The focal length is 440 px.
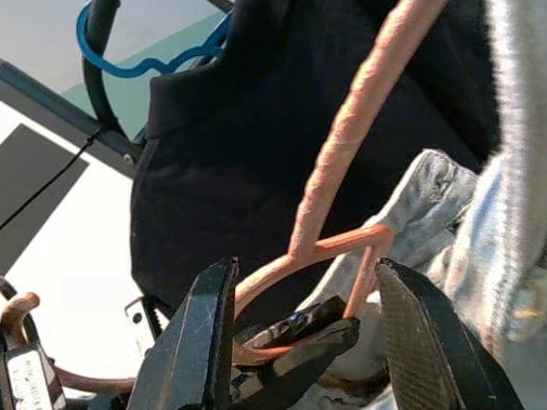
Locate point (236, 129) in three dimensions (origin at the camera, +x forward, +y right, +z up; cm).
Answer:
(33.5, -2.8, 5.8)

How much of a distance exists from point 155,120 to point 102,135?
0.281 feet

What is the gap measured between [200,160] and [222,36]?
3.73 inches

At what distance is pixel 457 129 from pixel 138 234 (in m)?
0.266

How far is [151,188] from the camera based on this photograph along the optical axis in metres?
0.358

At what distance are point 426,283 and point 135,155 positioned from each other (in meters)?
0.355

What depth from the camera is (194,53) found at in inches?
13.07

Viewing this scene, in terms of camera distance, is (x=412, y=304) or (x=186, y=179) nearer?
(x=412, y=304)

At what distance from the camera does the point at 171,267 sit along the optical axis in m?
0.372

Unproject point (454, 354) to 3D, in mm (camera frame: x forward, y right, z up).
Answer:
(74, 31, -25)

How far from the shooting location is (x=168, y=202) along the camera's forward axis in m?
0.360

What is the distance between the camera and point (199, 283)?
0.090 metres

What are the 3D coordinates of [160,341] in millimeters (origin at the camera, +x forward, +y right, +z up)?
(77, -20, -24)

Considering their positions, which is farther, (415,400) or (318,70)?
(318,70)

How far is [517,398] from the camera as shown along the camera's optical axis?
0.227 feet

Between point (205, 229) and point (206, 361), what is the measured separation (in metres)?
0.297

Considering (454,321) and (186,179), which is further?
(186,179)

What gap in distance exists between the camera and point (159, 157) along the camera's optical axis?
1.153ft

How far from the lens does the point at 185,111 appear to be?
33.4cm

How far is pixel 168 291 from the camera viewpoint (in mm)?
374

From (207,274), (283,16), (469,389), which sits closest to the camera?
(469,389)

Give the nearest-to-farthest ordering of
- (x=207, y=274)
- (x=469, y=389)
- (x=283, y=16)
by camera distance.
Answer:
(x=469, y=389), (x=207, y=274), (x=283, y=16)

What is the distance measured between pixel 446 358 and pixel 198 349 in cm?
4.2
